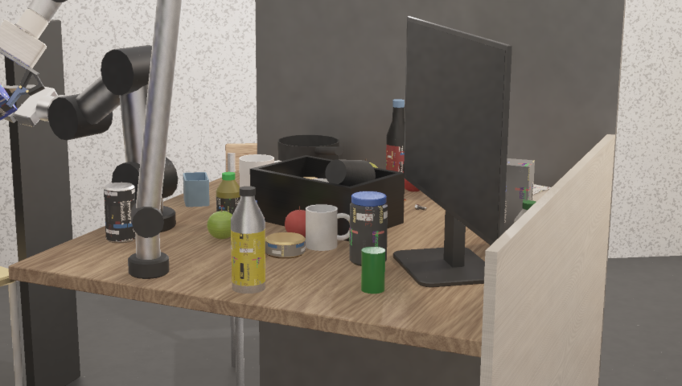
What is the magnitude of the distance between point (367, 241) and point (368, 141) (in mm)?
872

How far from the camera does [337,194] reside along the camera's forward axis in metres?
2.375

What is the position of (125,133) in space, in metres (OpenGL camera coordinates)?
(-0.477, 0.131, -2.410)

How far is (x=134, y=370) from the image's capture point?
404.7cm

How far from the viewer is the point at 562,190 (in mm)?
2201

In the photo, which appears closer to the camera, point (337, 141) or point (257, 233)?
point (257, 233)

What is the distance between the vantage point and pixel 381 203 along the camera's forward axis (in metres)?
2.181

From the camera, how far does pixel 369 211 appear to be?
85.49 inches

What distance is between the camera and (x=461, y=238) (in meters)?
2.162

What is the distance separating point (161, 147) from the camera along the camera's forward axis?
2.082 meters

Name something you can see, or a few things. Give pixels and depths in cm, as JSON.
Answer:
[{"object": "monitor", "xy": [456, 144], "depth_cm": 208.2}, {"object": "bin", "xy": [196, 189], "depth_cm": 265.0}]

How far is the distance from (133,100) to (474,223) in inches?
32.91

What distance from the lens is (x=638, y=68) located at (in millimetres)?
5227

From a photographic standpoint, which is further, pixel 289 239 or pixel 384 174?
pixel 384 174

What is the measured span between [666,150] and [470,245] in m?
3.289

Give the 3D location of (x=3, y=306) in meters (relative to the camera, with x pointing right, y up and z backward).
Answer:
(-1.460, -0.492, -4.702)

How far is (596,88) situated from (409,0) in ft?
1.785

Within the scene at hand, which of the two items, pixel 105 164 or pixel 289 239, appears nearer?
pixel 289 239
